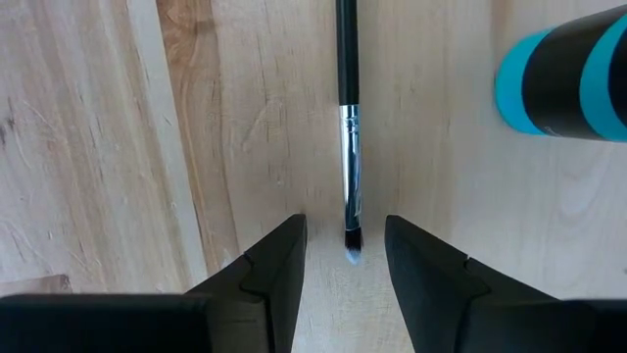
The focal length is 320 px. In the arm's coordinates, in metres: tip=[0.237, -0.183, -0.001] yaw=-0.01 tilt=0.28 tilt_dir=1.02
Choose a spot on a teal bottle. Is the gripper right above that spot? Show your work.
Teal bottle: at (563, 76)
Spot straight below the gripper: (344, 234)
Offset right in the picture ~ 0.051 m
Offset up in the picture ~ 0.048 m
Picture right, in the arm's axes = (cos(yaw), sin(yaw)) = (cos(-0.01), sin(-0.01)) = (1.000, -0.010)
Picture up, in the arm's axes = (-sin(yaw), cos(yaw)) = (0.010, 1.000)
Move = offset right * picture right + offset up * picture up = 0.051 * (1.000, -0.010) + 0.048 * (0.010, 1.000) = (0.051, 0.047) m
New position = tip + move = (0.237, -0.183) + (0.051, 0.047) = (0.288, -0.136) m
Distance to move = sqrt(0.051**2 + 0.047**2) = 0.069 m
Lined up (within 0.02 m)? 0.069 >= 0.02, so no
